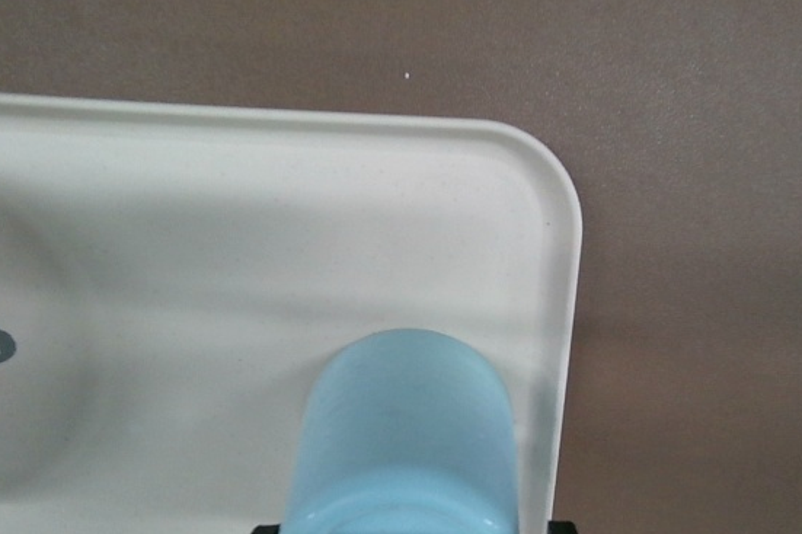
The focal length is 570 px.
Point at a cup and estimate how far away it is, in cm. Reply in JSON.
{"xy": [406, 470], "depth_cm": 12.4}
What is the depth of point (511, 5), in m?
0.171
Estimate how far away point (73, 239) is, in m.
0.180
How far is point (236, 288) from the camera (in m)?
0.188
